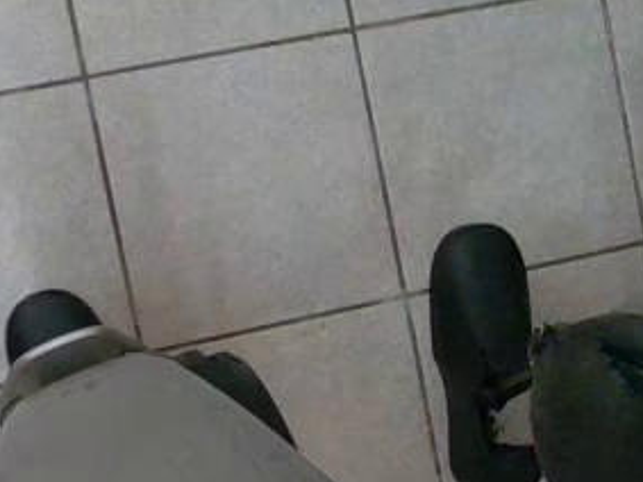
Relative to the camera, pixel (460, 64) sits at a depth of 686 mm.
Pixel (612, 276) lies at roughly 720 mm from the camera.
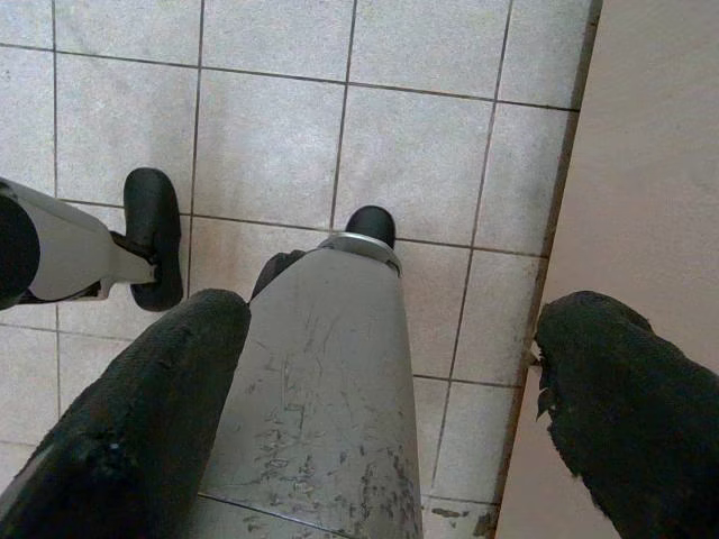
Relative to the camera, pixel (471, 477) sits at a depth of 679 mm.
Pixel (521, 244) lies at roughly 602 mm from the camera.
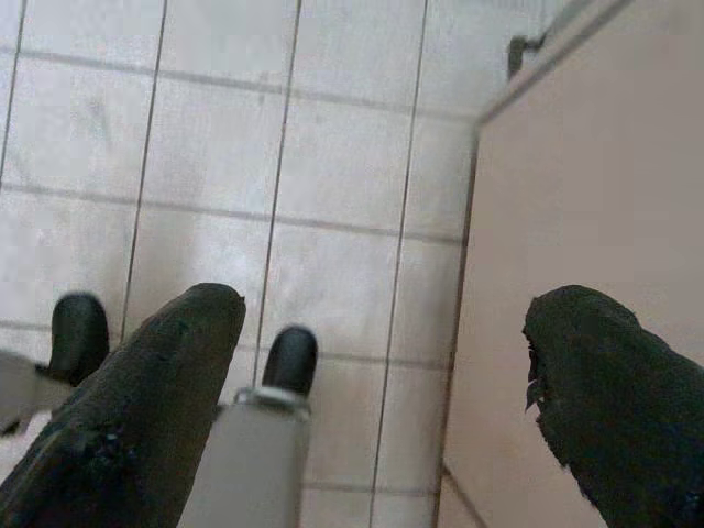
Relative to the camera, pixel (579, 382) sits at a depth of 79 mm.
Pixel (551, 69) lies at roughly 410 mm from the camera.
